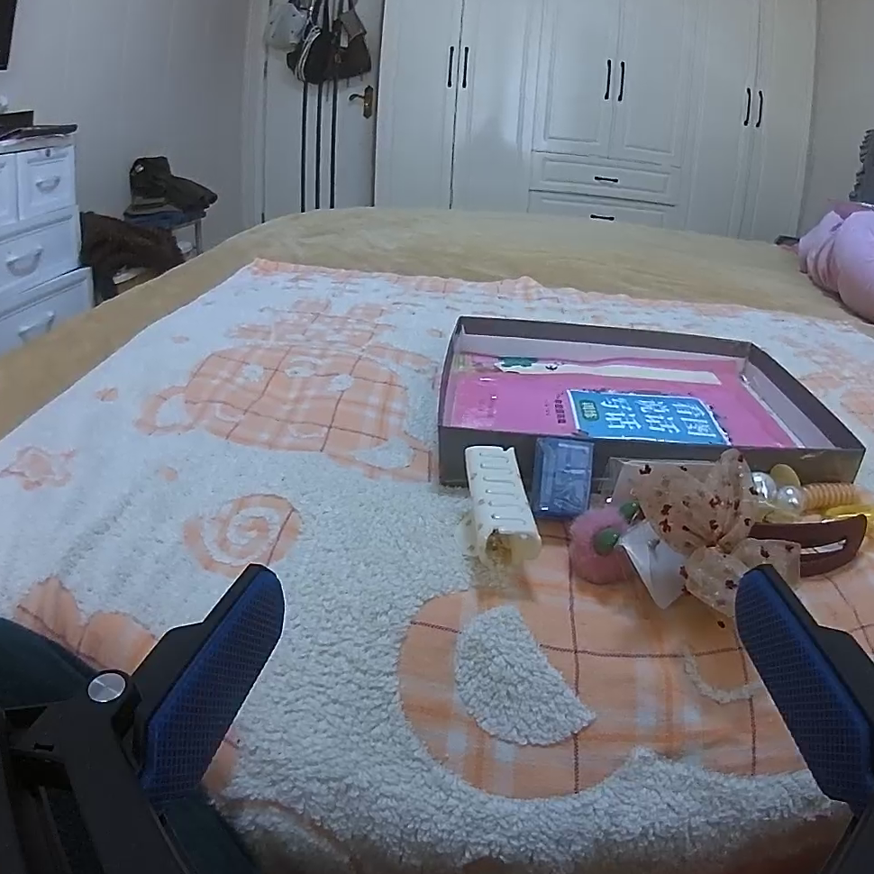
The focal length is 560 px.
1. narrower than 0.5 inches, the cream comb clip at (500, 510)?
nope
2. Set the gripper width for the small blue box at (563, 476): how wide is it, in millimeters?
32 millimeters
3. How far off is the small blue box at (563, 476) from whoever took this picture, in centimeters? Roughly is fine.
30 centimeters
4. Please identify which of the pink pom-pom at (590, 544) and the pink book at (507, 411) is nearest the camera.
the pink pom-pom
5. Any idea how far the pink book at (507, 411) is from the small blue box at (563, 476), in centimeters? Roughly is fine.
14 centimeters
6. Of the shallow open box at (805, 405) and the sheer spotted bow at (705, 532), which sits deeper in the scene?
the shallow open box
